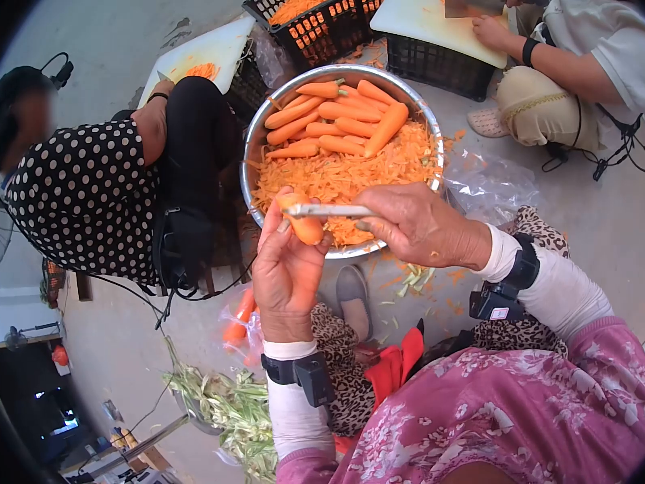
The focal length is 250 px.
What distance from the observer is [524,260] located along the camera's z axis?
18.5 cm

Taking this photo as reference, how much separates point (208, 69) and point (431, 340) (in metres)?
1.099

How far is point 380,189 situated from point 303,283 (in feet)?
0.428

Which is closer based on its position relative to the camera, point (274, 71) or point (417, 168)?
point (417, 168)

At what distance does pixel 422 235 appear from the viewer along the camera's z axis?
0.658ft

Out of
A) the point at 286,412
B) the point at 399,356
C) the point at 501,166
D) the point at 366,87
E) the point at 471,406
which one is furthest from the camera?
the point at 366,87

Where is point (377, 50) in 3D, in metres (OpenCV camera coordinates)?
(0.194, -0.716, 0.704)

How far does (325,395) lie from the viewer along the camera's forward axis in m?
0.243

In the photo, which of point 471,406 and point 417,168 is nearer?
point 471,406

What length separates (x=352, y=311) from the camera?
26.25 inches

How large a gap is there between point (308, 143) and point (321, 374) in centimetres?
63.6

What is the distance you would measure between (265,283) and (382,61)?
2.854 ft

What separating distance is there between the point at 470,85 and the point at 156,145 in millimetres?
887

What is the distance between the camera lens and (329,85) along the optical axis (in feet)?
2.014

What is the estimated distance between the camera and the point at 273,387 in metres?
0.269

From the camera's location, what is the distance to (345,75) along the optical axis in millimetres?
622

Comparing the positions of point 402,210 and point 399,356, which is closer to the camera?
point 402,210

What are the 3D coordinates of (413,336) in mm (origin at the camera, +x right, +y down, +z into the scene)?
(186, 199, 464)

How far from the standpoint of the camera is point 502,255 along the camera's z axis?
0.627ft

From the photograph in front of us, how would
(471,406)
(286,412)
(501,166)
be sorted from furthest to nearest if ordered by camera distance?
(501,166) → (286,412) → (471,406)

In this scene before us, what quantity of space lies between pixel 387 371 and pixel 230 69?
2.786 feet

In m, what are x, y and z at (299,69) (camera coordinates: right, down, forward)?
(-0.094, -0.614, 0.727)

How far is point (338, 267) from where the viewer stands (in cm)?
72.3
